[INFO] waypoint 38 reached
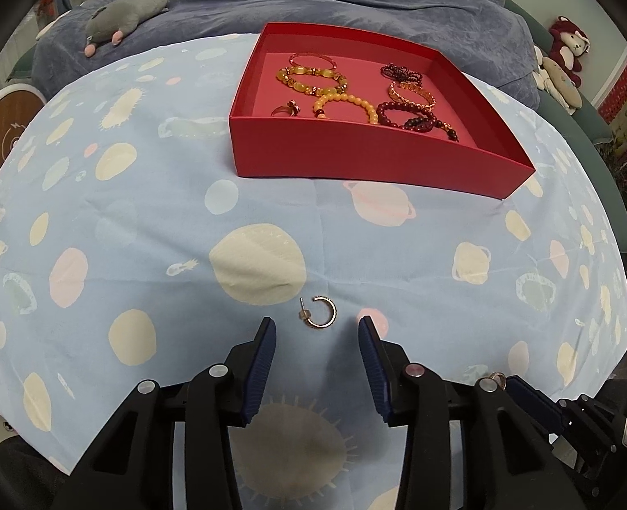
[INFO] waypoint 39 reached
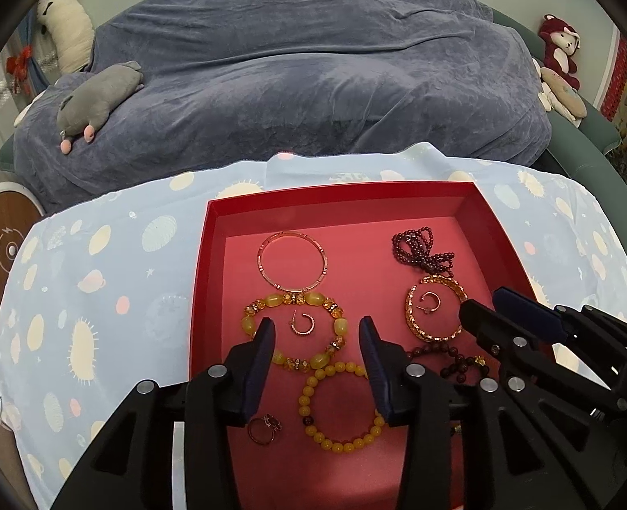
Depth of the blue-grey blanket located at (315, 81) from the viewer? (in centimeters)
57.7
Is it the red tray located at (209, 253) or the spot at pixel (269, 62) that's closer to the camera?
red tray located at (209, 253)
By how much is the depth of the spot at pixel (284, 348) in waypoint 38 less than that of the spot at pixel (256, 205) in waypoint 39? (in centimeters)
7.7
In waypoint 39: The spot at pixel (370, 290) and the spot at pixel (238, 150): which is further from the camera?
spot at pixel (238, 150)
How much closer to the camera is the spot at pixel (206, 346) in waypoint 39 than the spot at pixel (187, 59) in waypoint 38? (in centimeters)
9.7
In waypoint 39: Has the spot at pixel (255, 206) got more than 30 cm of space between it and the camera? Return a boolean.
false
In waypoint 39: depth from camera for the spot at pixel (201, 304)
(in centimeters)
14.9
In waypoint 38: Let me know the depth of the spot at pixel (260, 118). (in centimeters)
11.6
